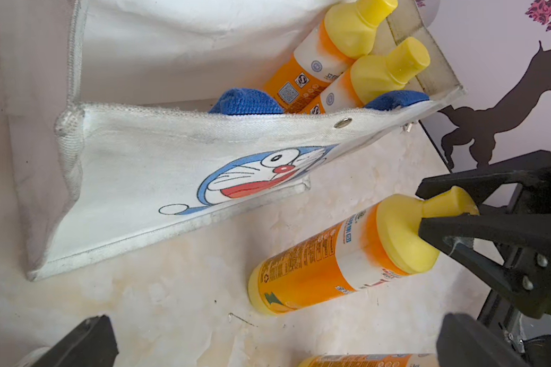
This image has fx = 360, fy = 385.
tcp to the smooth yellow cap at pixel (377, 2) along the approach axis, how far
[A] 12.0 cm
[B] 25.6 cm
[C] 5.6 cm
B
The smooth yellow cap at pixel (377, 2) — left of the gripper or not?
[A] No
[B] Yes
A
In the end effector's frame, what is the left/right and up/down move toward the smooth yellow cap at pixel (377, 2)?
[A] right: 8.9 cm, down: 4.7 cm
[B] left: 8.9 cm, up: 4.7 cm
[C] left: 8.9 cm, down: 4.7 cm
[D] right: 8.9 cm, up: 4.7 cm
D
